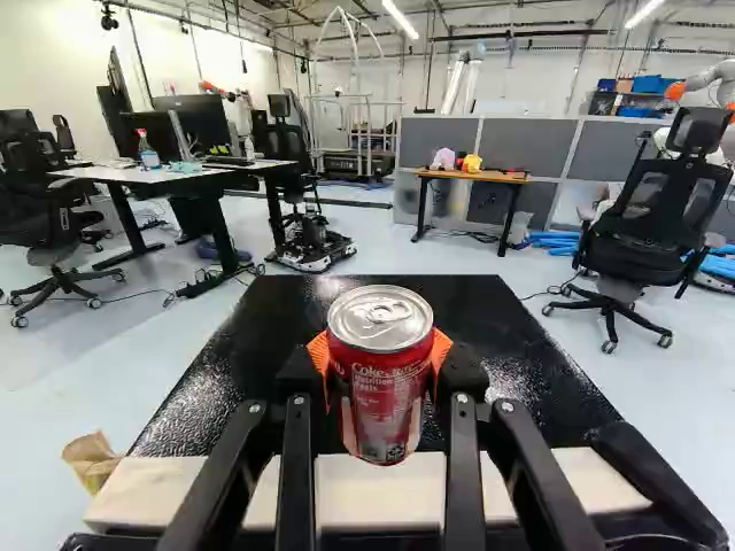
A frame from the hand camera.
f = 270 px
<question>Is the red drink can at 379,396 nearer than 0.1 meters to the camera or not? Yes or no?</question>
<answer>No.</answer>
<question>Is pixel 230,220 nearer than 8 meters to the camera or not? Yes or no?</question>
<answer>Yes.</answer>
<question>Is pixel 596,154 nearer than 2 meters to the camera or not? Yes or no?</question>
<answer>No.</answer>
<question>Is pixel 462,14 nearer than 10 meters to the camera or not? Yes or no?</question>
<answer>Yes.</answer>
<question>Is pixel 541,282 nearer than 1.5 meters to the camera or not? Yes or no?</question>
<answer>No.</answer>
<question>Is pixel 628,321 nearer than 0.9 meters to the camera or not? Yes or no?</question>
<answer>No.</answer>
